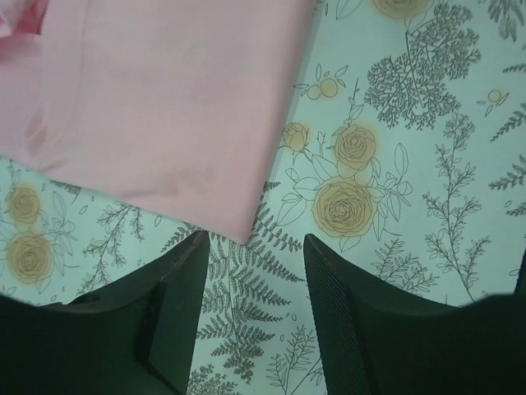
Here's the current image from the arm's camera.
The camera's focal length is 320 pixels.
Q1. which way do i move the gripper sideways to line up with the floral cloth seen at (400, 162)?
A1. right

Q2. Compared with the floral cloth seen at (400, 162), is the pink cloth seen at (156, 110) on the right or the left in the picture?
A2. left

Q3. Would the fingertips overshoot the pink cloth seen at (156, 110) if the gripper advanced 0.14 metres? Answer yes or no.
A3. yes

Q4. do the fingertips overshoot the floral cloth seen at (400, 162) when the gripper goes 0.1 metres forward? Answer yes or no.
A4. yes

